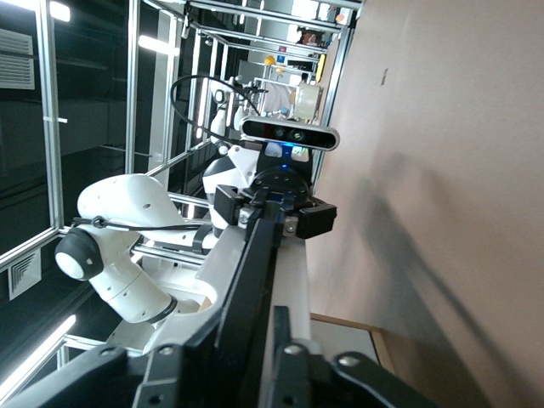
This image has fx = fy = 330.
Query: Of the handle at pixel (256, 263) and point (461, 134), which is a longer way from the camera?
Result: Point (461, 134).
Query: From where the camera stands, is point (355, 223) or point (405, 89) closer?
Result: Point (405, 89).
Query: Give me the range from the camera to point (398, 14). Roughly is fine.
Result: 0.60 m.
